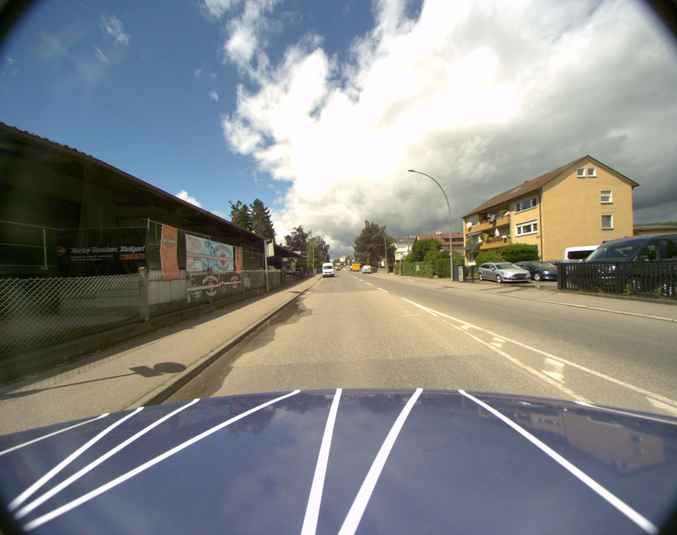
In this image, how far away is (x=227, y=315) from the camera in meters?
8.45

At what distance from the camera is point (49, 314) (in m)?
7.81

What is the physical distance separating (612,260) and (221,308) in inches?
711

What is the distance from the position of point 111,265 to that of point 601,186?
39890mm

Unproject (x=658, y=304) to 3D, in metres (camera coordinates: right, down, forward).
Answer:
(10.28, 1.11, 7.67)

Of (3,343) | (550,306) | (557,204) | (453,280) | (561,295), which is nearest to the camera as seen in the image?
(3,343)

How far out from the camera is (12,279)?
5.90 m

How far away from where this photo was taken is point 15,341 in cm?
500

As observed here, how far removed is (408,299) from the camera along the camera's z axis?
11.6 metres

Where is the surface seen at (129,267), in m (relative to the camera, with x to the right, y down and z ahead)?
(-6.01, -0.06, 6.79)

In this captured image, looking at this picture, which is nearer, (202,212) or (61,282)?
(61,282)

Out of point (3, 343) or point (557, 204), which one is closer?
point (3, 343)

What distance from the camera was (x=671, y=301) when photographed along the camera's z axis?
7477 millimetres

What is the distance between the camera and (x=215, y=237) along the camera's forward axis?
1903 centimetres

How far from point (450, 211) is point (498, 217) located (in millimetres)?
15714

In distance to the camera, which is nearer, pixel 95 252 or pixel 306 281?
pixel 95 252

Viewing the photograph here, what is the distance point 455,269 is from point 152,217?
845 inches

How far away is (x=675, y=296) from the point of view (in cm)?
749

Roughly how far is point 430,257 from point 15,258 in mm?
27074

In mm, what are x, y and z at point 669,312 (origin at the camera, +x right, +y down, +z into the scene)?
(9769, 1265, 7048)

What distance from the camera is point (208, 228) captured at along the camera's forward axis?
18.3m

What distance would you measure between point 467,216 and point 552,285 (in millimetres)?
25898

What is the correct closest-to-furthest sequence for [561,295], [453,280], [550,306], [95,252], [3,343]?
[3,343]
[95,252]
[550,306]
[561,295]
[453,280]
